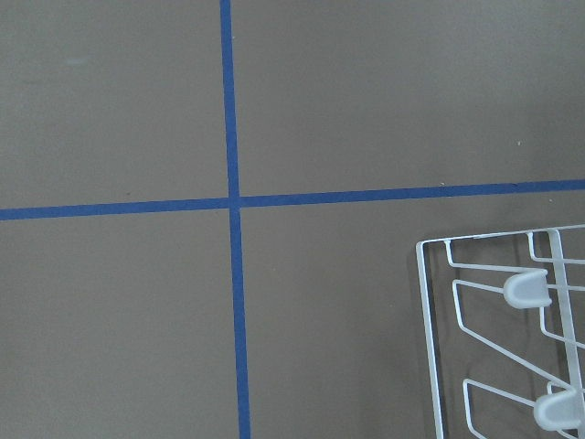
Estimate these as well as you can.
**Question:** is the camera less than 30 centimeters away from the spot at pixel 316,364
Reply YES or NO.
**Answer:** NO.

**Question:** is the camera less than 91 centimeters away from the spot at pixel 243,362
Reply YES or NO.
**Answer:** YES.

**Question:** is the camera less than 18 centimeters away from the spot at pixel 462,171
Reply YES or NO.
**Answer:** NO.

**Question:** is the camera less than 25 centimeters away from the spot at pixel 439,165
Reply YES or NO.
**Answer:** NO.

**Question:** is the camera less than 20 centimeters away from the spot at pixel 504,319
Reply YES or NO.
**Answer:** NO.

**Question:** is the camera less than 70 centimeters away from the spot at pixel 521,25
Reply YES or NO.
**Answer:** YES.

